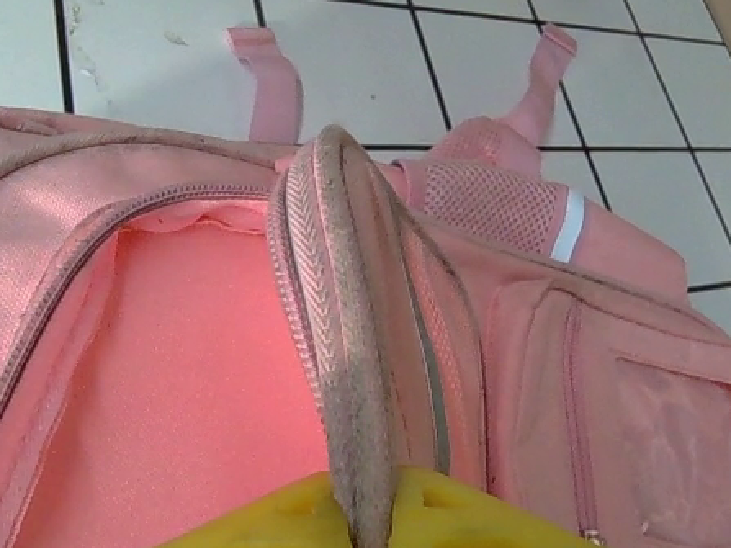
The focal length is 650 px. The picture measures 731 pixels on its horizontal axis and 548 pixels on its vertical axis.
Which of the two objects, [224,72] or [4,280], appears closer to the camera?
[4,280]

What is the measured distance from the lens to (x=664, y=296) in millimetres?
303

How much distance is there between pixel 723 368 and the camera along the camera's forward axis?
0.28 m

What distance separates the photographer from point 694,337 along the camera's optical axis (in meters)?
0.28

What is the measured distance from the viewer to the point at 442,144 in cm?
35.7

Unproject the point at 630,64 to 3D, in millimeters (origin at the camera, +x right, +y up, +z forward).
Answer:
(191, 151, 466)

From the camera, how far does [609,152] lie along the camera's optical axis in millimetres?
419

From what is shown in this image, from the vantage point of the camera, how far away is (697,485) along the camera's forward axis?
244 millimetres

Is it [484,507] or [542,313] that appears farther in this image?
[542,313]

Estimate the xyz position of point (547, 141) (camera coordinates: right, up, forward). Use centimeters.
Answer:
(11.2, 8.2, 39.9)

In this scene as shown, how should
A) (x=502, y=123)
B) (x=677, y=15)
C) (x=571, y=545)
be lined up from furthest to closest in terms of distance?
(x=677, y=15) > (x=502, y=123) > (x=571, y=545)

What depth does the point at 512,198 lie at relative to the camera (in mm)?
313

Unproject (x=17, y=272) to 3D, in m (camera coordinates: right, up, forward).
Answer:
(-0.090, 0.000, 0.164)

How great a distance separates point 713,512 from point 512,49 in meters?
0.30

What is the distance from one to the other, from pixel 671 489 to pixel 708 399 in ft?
0.17

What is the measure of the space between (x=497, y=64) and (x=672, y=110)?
0.15 m

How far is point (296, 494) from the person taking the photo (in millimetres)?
83

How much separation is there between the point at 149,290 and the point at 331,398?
0.365 feet

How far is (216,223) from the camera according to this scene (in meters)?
0.18

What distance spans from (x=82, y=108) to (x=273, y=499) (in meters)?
0.26

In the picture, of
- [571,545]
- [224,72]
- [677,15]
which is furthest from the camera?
[677,15]

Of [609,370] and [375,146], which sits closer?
[609,370]

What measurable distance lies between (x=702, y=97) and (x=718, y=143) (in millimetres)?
40
